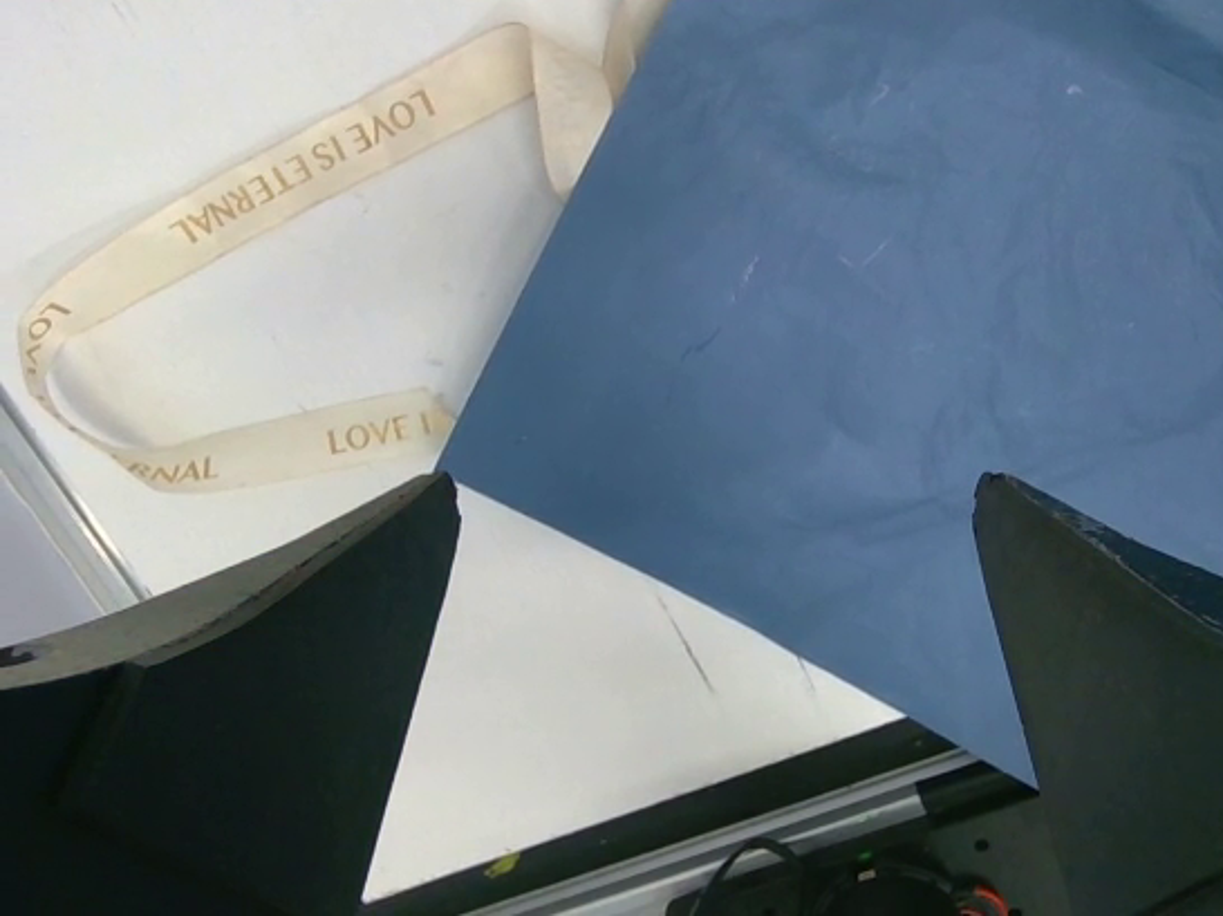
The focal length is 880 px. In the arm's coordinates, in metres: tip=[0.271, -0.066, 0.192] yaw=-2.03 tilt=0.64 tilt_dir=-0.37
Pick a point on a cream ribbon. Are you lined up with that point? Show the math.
Cream ribbon: pixel (509, 63)
Where the gripper would land, going straight down: (743, 344)
Error right in the image ≈ -0.081 m
Error up in the image ≈ 0.097 m
Image right, in the arm's axes = (cos(yaw), sin(yaw)) = (cos(-2.03), sin(-2.03)) = (-0.443, -0.896)
Image up, in the arm's axes = (-sin(yaw), cos(yaw)) = (0.896, -0.443)
Move = error right × image right + error up × image up = -0.081 × (-0.443, -0.896) + 0.097 × (0.896, -0.443) = (0.123, 0.030) m
Target = tip + move = (0.271, -0.066) + (0.123, 0.030) = (0.394, -0.036) m
Length of the move = √(0.123² + 0.030²) = 0.127 m
Lined up (within 0.02 m)? 0.127 ≥ 0.02, so no
